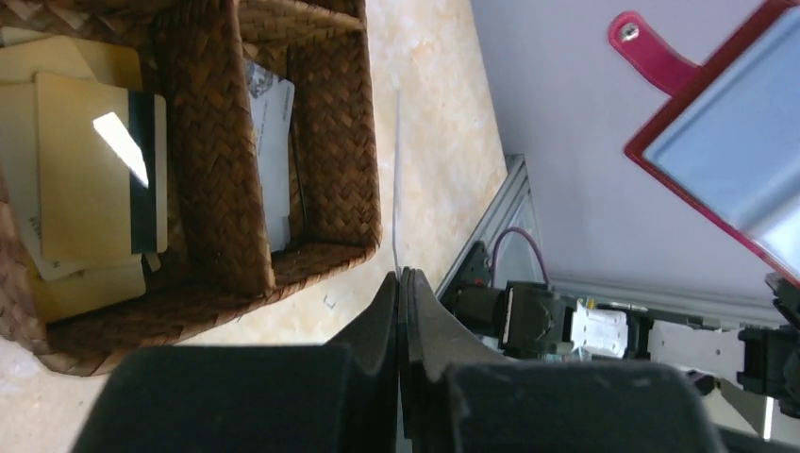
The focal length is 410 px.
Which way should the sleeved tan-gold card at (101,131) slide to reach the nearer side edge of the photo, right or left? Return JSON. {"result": "left"}
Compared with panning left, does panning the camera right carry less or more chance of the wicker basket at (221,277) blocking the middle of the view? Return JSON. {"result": "less"}
